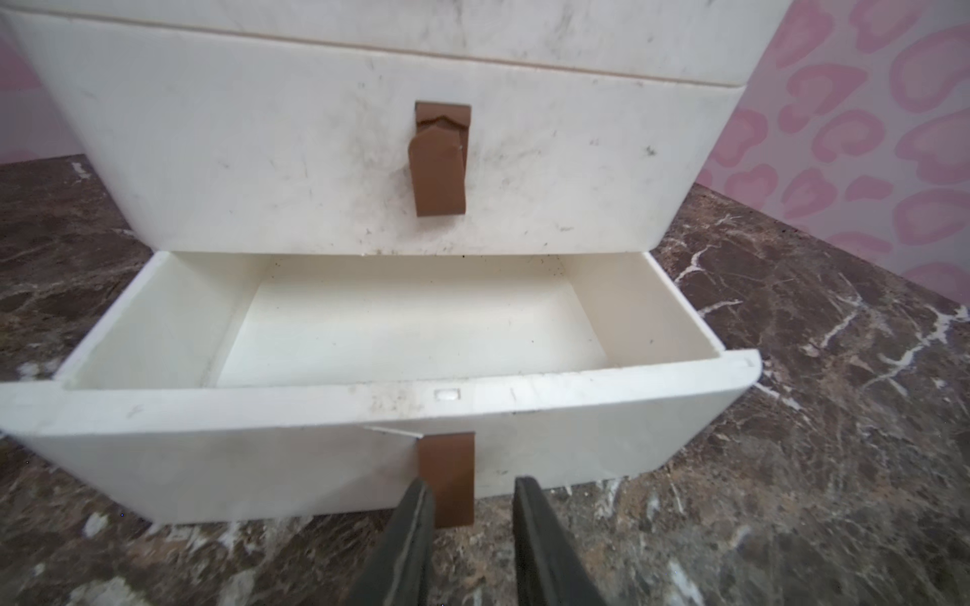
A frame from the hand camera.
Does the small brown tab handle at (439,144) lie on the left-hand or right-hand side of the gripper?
left
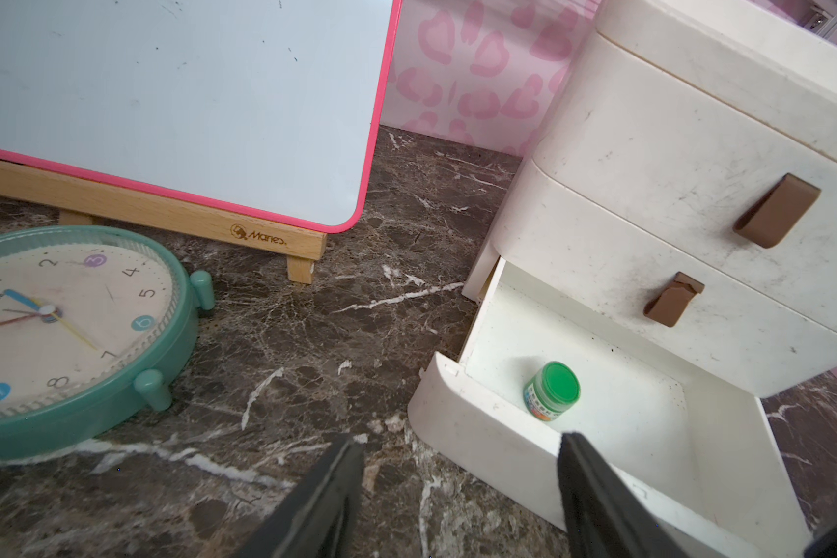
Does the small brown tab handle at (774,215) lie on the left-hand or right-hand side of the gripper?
right
